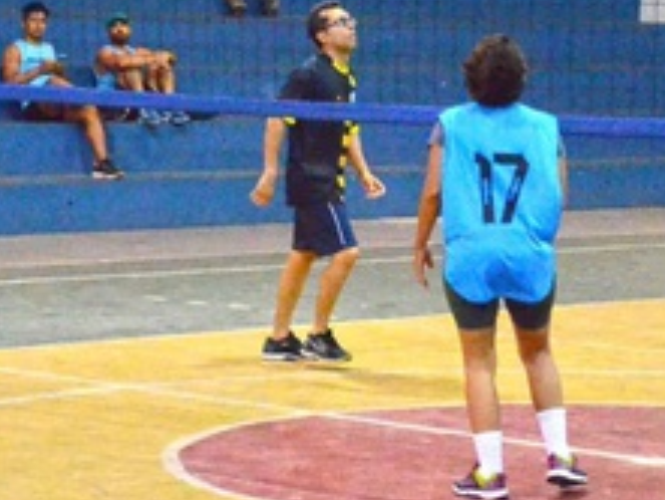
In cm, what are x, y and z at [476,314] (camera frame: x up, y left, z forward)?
(-23, -52, 874)

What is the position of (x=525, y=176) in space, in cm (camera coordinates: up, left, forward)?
(26, -68, 867)

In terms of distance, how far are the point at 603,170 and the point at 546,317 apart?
650 inches

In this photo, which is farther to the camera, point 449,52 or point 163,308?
point 449,52

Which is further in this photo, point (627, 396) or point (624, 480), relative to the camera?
point (627, 396)

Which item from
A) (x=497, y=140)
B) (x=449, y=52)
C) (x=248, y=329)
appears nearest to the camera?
(x=497, y=140)

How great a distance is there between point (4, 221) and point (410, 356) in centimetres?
814

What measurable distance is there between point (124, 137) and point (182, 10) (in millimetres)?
2428

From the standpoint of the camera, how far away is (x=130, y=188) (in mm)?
21440

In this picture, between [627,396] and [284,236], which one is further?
[284,236]

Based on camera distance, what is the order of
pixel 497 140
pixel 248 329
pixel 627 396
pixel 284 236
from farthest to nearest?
pixel 284 236 > pixel 248 329 > pixel 627 396 > pixel 497 140

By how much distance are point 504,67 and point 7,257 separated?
33.6ft

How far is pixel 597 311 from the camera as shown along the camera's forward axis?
15.3m

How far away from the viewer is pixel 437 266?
18.2 metres

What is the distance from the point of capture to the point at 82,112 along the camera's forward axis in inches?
852

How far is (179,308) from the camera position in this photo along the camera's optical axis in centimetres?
1503

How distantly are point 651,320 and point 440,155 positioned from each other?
6092 mm

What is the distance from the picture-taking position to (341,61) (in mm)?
12285

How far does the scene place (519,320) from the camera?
8803 mm

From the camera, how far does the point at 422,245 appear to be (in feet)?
31.7

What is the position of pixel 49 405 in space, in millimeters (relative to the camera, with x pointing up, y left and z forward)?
(-688, 1256, 10934)

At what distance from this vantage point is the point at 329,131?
12.5 m

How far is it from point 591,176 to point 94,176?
593 centimetres
